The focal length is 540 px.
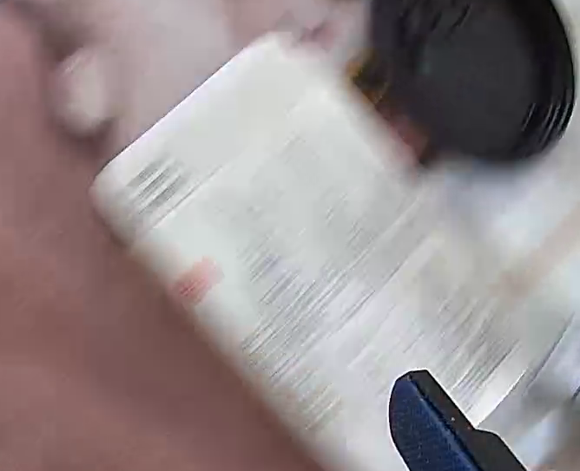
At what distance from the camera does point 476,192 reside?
188 millimetres

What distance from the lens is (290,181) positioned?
15.8 cm

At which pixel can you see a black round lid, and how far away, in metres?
(471, 49), 0.182 metres

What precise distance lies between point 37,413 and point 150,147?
0.312 feet

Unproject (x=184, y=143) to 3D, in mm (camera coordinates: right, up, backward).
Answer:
(-31, 27, -155)

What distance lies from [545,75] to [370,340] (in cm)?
12.4

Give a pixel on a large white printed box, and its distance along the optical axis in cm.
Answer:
(306, 239), 15.8 cm

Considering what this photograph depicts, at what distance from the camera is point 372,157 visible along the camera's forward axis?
0.533 ft

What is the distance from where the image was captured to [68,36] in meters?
0.156

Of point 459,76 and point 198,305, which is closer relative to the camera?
point 198,305

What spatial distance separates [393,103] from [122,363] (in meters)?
0.124

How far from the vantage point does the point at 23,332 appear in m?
0.154

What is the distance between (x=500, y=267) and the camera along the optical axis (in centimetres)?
19.1

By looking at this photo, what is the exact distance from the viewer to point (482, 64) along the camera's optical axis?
7.22 inches

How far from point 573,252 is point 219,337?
147 mm

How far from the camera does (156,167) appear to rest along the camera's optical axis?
0.153 m

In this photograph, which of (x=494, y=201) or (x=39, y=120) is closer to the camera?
(x=39, y=120)

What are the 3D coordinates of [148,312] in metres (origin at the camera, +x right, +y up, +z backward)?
(-0.044, -0.025, -0.163)
